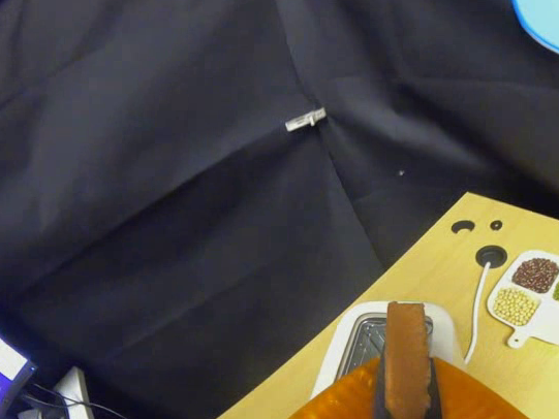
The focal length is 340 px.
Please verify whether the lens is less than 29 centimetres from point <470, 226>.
Nope.
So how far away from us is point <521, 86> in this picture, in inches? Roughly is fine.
16 inches.
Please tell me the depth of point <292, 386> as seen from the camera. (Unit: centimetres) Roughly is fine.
46 centimetres.
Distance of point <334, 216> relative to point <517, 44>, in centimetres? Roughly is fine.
69 centimetres.
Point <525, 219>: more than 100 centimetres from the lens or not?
Nope.
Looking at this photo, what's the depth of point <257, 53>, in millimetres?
713 millimetres.
